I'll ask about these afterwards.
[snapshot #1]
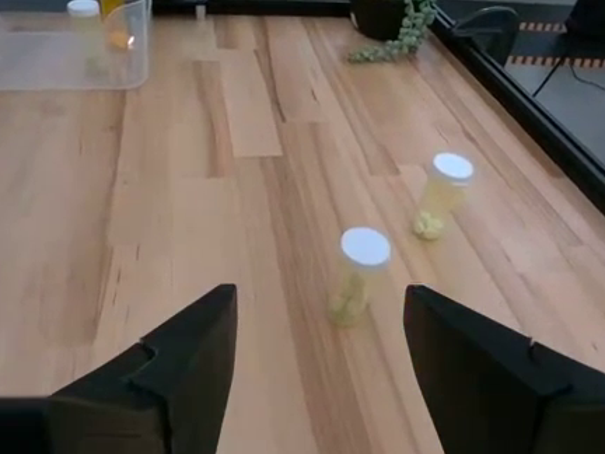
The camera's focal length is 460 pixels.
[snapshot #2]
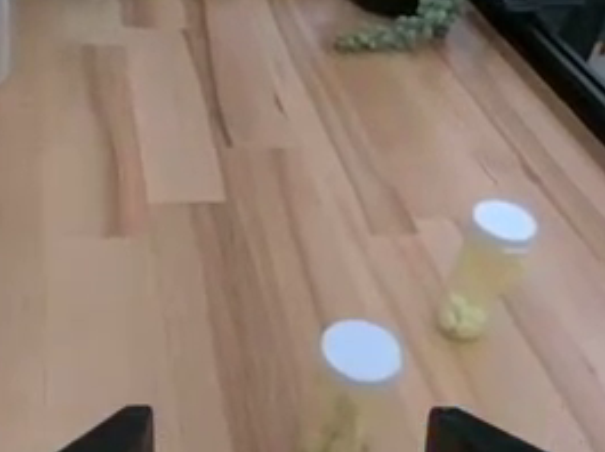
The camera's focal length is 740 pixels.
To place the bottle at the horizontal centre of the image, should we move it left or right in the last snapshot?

left

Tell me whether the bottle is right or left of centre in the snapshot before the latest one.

right

